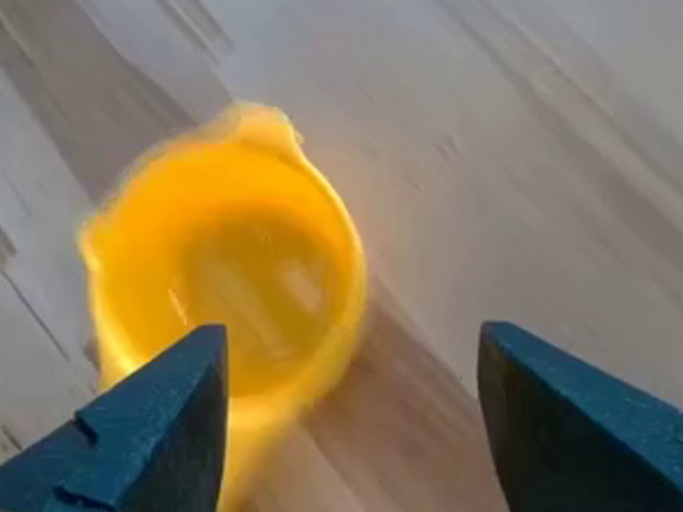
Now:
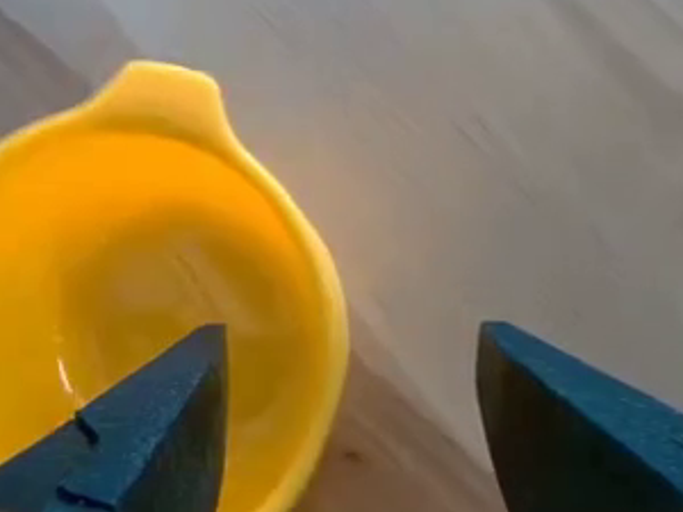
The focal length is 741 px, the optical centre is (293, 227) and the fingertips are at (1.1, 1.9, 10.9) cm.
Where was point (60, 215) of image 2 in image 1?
[184, 203]
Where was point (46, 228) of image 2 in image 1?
[179, 214]
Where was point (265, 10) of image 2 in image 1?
[313, 67]
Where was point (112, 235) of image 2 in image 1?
[220, 221]
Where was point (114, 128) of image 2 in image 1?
[227, 147]
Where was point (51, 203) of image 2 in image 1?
[180, 195]
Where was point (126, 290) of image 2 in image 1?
[223, 260]
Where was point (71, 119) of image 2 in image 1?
[202, 141]
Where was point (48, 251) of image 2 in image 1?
[179, 230]
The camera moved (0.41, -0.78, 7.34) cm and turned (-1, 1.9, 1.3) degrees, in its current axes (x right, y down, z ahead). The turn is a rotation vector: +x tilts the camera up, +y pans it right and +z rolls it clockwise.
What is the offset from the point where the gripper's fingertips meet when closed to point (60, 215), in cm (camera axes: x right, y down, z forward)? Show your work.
Same point in image 1: (184, 203)
Lens distortion: small
Without the rotation = (184, 203) rotated by (1, -1.9, -1.3) degrees = (158, 193)
Parallax in x = 158 − 60 = 98 px
Pixels from centre = 158 − 293 = -135 px
Depth = (focal length × move right − pixels from centre × move ahead) / parallax = (741 × 0.41 − (-135) × 7.34) / 98 = (303.81 − (-990.9)) / 98 = 1294.71 / 98 = 13.2 cm
Right of the camera = (x − centre x) × depth / focal length = (60 − 293) × 13.2 / 741 = -4.2 cm
Down from the camera = (y − centre y) × depth / focal length = (215 − 227) × 13.2 / 741 = -0.2 cm
From the fingertips = (right, down, depth) − fingertips = (-4.2, -0.2, 13.2) − (1.1, 1.9, 10.9) = (-5.3, -2.1, 2.3) cm
Between the fingers? no
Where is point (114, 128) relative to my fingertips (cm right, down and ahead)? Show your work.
Same point in image 1: (227, 147)
Lens distortion: small
Without the rotation = (227, 147) rotated by (1, -1.9, -1.3) degrees = (200, 135)
Parallax in x = 200 − 114 = 86 px
Pixels from centre = 200 − 293 = -93 px
Depth = (focal length × move right − pixels from centre × move ahead) / parallax = (741 × 0.41 − (-93) × 7.34) / 86 = (303.81 − (-682.62)) / 86 = 986.43 / 86 = 11.5 cm
Right of the camera = (x − centre x) × depth / focal length = (114 − 293) × 11.5 / 741 = -2.8 cm
Down from the camera = (y − centre y) × depth / focal length = (128 − 227) × 11.5 / 741 = -1.5 cm
From the fingertips = (right, down, depth) − fingertips = (-2.8, -1.5, 11.5) − (1.1, 1.9, 10.9) = (-3.9, -3.4, 0.6) cm
Between the fingers? no
